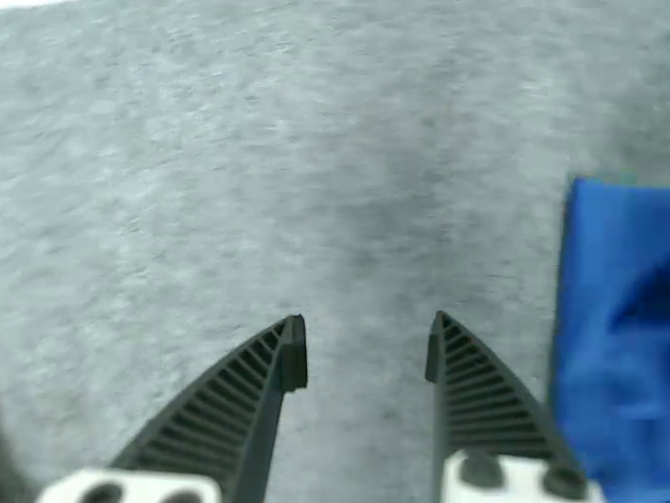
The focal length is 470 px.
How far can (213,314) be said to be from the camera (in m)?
0.230

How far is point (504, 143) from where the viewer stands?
240mm

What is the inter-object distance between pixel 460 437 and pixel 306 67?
0.213m

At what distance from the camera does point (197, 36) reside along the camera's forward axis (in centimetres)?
25.4

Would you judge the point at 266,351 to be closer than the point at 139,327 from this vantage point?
Yes

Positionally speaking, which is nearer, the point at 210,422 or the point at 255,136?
the point at 210,422

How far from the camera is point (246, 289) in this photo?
9.12 inches

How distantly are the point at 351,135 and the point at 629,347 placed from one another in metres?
0.164

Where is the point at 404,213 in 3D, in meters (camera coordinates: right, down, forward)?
(0.036, -0.019, 0.235)

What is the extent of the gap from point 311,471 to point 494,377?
5.68 inches

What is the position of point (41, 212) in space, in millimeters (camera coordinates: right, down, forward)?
(-148, -20, 241)

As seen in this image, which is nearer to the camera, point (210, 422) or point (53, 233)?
point (210, 422)

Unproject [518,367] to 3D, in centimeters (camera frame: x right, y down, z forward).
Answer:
(8.7, 5.4, 22.2)

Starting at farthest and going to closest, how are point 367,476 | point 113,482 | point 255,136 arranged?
point 255,136
point 367,476
point 113,482

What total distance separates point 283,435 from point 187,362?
2.24 inches

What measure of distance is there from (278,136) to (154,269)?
0.092m

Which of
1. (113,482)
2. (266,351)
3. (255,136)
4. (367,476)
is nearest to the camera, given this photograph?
(113,482)

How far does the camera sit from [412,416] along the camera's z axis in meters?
0.220

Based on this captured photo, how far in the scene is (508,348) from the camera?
8.80 inches

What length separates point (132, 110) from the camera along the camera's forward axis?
0.814ft

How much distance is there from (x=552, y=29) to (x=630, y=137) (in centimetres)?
6.9

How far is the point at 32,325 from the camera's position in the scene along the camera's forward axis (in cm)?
23.2

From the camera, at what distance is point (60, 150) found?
24.6cm
